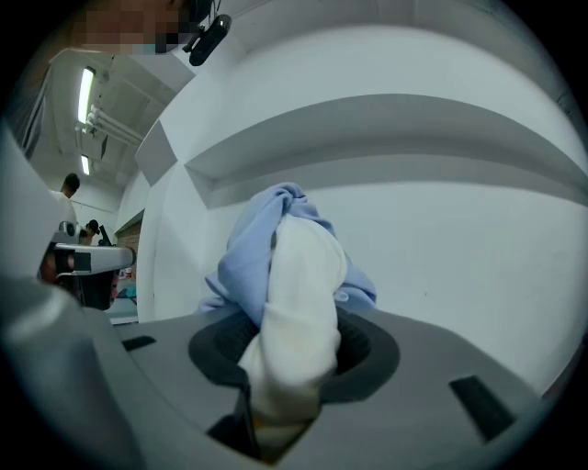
Point (351, 126) vs point (292, 172): is the first one farther from the camera? True or false? Answer: false
For point (411, 150) and point (214, 162), which is farther from the camera? Answer: point (214, 162)
Could you estimate how far point (389, 122) is from the camera in cm? A rough figure will do. Number only. Answer: 27
